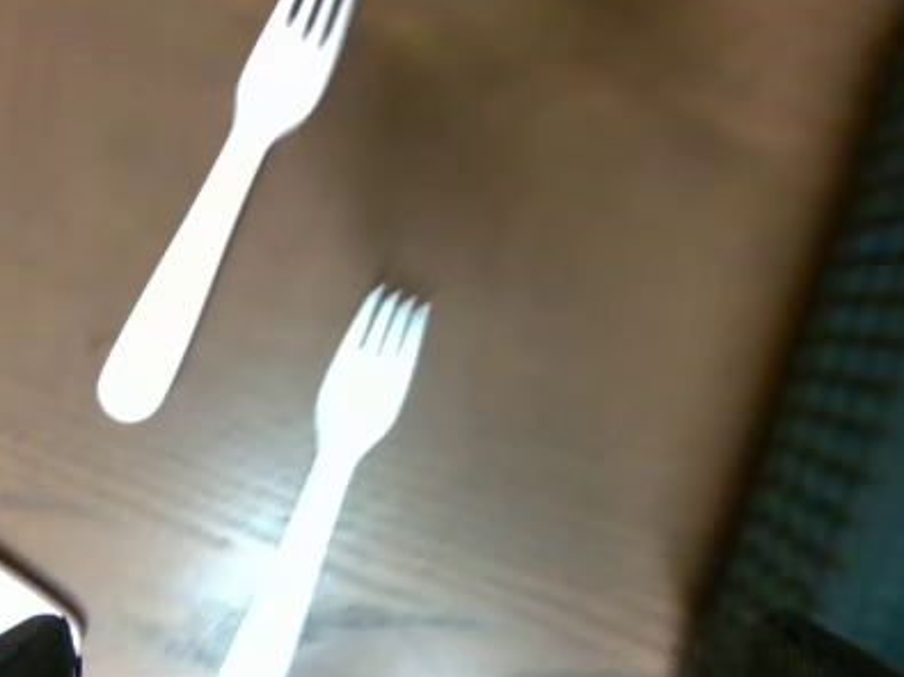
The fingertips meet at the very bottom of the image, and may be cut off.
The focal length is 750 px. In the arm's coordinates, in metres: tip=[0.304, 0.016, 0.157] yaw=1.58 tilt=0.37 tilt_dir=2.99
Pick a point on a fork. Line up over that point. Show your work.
Fork: at (367, 380)
Spot straight below the gripper: (394, 438)
Gap right in the image ≈ -0.009 m
Gap up in the image ≈ 0.020 m
Image right, in the arm's axes = (cos(yaw), sin(yaw)) = (cos(1.58), sin(1.58)) = (-0.009, 1.000)
Image up, in the arm's axes = (-sin(yaw), cos(yaw)) = (-1.000, -0.009)
Move = gap right × image right + gap up × image up = -0.009 × (-0.009, 1.000) + 0.020 × (-1.000, -0.009) = (-0.020, -0.009) m
Goal = tip + move = (0.304, 0.016) + (-0.020, -0.009) = (0.284, 0.007) m
Distance to move = √((-0.020)² + (-0.009)²) = 0.022 m
Lined up before moving (within 0.02 m)? 0.022 ≥ 0.02, so no
